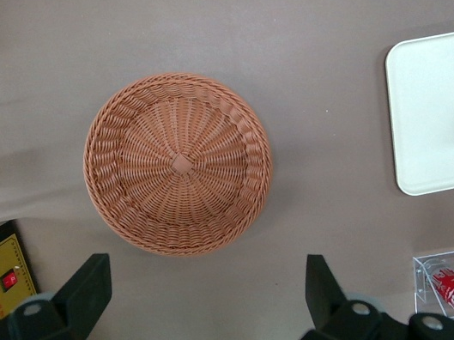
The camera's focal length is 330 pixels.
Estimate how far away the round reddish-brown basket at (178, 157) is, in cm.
51.0
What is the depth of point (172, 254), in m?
0.537
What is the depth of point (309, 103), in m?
0.559
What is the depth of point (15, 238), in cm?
57.2
